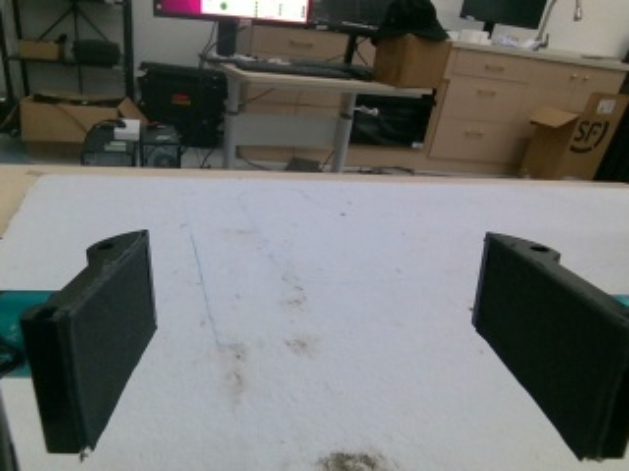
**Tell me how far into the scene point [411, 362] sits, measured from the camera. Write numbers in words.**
Twenty-three centimetres.

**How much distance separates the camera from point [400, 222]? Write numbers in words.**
Forty-one centimetres.

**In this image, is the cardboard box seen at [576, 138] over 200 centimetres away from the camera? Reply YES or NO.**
YES.

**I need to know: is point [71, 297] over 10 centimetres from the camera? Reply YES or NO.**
NO.

